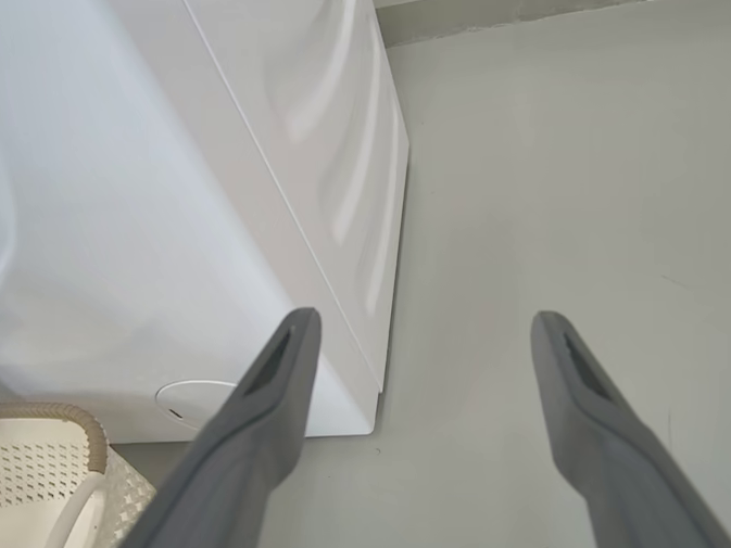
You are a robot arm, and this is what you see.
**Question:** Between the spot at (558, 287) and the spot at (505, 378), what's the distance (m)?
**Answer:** 0.103

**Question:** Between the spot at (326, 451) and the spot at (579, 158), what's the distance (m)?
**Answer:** 0.407

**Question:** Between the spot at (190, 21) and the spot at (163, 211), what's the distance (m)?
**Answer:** 0.087

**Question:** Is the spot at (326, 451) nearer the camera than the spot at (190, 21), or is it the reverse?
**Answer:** spot at (190, 21)

